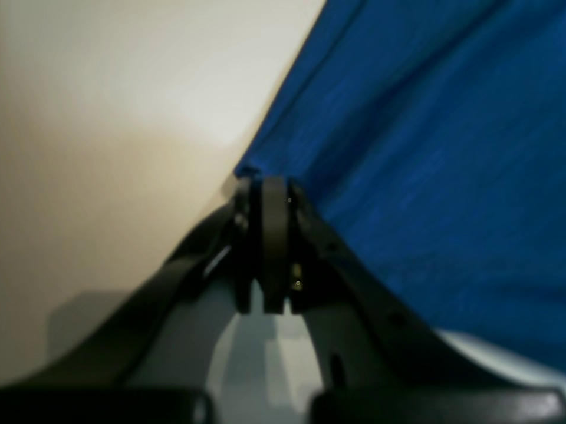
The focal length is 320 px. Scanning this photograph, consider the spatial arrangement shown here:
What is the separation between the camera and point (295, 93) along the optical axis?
14.7 centimetres

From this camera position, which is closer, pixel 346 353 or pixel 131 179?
pixel 346 353

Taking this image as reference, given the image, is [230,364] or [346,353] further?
[230,364]

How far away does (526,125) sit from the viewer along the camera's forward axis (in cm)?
16.0

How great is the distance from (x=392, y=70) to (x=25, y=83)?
0.581ft

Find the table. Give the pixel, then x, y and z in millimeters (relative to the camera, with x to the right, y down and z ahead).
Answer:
(61, 146), at (-103, -30, 143)

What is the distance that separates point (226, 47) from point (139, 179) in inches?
2.93

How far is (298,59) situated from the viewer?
0.150 metres

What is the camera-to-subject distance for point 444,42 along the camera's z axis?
16.1 cm

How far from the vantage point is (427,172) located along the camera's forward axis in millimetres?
151

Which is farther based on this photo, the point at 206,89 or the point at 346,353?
the point at 206,89

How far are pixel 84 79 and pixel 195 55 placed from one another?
0.181 ft

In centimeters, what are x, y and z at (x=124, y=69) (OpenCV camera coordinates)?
(-7.6, -6.8, 15.0)

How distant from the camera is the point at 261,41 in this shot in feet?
0.497

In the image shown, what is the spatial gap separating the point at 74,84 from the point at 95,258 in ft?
0.278

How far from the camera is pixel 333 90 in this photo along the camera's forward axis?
0.495 ft

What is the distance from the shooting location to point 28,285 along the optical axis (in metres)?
0.133

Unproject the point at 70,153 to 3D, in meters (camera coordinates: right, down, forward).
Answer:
(-0.098, -0.027, 0.143)
